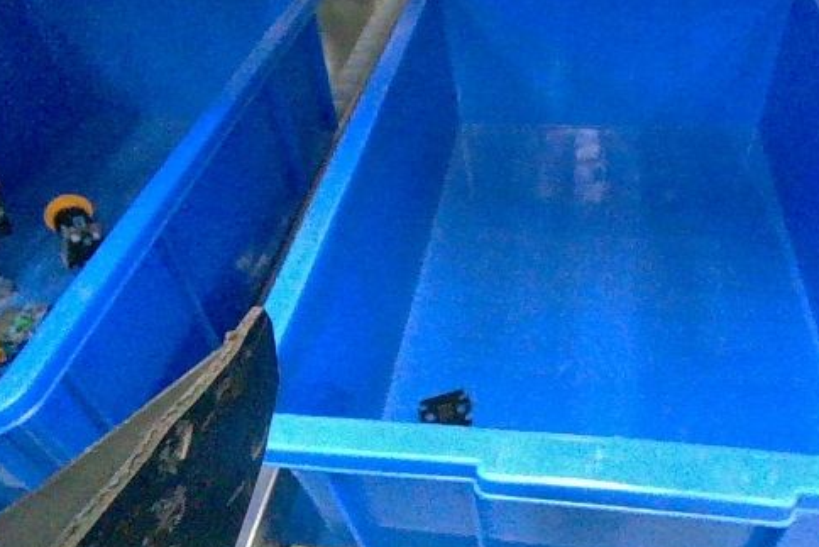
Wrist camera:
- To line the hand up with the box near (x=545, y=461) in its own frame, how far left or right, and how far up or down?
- Shift 1.2 cm to the right and 15.2 cm down.
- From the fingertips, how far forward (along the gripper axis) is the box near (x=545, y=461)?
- 10.0 cm or so.
